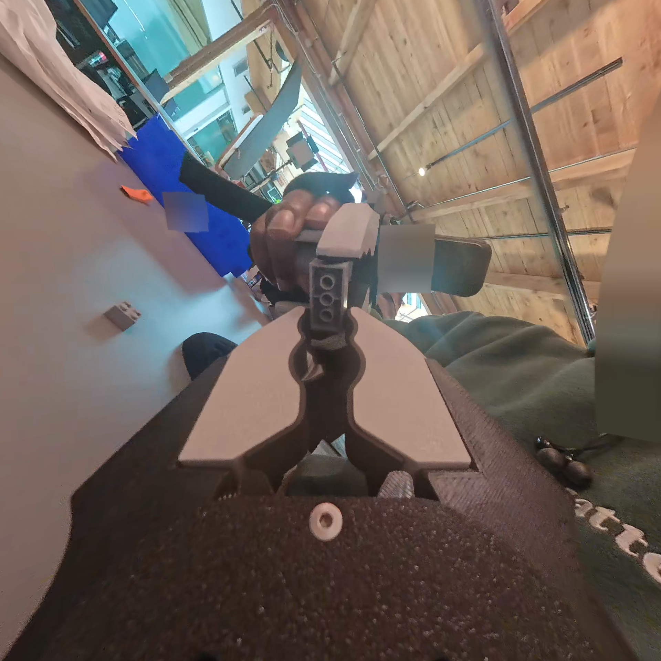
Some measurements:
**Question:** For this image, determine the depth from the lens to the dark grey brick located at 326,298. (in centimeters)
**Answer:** 12.2 centimeters.

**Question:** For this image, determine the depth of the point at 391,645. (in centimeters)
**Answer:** 3.7 centimeters.

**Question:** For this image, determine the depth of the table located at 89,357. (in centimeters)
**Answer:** 14.9 centimeters.

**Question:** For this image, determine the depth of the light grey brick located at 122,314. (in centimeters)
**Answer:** 18.5 centimeters.

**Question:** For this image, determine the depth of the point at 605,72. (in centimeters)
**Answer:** 184.2 centimeters.

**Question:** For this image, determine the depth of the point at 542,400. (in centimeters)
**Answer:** 23.8 centimeters.

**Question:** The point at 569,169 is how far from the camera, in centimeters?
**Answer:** 233.2 centimeters.

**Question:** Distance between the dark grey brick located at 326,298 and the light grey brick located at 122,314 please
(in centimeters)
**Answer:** 15.0 centimeters.

